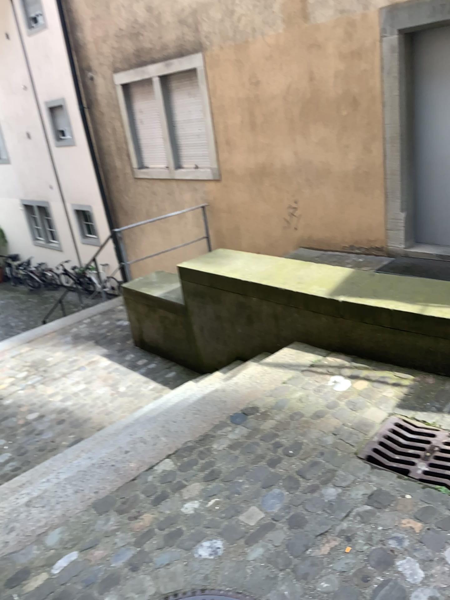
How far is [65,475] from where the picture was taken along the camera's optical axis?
2.40m

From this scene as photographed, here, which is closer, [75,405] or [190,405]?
[190,405]

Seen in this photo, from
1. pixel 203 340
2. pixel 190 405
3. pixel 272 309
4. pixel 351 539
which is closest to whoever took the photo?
pixel 351 539

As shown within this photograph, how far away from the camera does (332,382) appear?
2.80m

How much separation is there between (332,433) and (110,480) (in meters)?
1.06

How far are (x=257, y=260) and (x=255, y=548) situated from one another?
2.48m

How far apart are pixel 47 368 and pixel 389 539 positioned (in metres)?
3.94

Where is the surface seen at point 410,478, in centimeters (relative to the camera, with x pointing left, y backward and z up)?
(-76, -206, -76)

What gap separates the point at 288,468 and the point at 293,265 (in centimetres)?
186

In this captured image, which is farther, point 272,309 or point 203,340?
point 203,340

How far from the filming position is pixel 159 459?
239 centimetres

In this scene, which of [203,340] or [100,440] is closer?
[100,440]

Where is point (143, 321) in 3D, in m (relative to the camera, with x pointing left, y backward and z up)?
(0.78, -4.82, -0.27)

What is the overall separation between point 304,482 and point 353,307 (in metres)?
1.16

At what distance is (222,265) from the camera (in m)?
3.89

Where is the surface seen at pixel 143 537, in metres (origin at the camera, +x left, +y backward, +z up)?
(0.32, -1.96, -0.95)

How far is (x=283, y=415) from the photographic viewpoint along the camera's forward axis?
259 centimetres

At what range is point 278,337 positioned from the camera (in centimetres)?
347

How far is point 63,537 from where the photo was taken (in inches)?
79.6

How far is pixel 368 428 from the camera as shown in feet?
7.85

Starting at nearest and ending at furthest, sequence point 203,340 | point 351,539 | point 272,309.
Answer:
point 351,539, point 272,309, point 203,340

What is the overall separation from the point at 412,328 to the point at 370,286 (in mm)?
466

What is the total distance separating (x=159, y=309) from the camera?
178 inches
